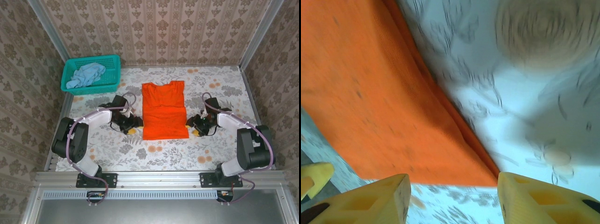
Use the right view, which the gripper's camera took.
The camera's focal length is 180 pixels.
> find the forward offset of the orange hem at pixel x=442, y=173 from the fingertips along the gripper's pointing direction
4.5 centimetres
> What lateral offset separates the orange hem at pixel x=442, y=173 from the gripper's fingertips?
0.9 centimetres left
